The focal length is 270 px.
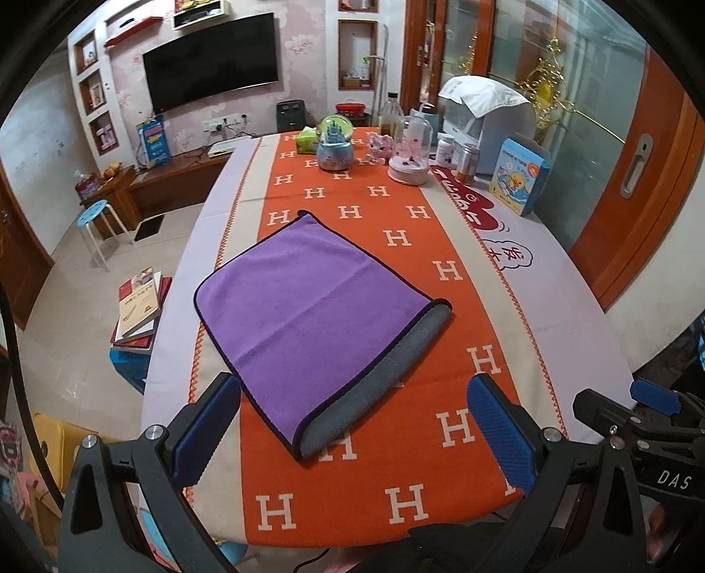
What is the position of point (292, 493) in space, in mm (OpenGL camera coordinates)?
(-67, -222, -247)

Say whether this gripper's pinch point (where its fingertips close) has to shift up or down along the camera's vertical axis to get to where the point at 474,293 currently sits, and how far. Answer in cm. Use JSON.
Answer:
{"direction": "up", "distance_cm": 4.3}

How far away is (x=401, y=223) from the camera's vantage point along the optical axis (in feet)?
1.75

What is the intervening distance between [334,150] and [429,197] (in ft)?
0.88

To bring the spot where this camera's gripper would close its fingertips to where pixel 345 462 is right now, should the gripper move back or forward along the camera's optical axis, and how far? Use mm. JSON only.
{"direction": "forward", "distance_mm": 143}

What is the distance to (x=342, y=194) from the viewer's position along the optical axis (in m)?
0.60

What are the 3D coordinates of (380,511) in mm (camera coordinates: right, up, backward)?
(33, -240, -235)

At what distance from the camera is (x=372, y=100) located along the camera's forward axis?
171.6 centimetres

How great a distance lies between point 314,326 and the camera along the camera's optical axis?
37.9 cm

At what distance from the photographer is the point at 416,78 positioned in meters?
1.22

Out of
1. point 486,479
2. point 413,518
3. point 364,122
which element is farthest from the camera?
point 364,122

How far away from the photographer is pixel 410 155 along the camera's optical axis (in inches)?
23.98

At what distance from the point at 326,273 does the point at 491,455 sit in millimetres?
365

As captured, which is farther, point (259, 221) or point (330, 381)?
point (259, 221)

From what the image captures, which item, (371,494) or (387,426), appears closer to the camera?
(371,494)

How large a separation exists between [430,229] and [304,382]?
383mm

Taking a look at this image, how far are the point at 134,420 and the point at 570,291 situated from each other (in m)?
1.70

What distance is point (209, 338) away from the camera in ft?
1.21

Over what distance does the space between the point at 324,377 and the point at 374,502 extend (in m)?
0.17

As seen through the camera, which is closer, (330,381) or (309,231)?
(330,381)

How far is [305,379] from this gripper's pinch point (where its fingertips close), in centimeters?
22.0

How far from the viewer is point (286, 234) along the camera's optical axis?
498mm

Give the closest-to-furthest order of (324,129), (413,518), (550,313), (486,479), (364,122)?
(413,518) < (486,479) < (550,313) < (324,129) < (364,122)

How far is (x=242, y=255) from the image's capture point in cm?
46.6

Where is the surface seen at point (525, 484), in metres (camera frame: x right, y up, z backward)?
(0.053, -0.056, -0.054)

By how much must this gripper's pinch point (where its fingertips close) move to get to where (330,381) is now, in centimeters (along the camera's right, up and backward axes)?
(-2.6, -6.9, -20.0)

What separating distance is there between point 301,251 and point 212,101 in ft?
6.96
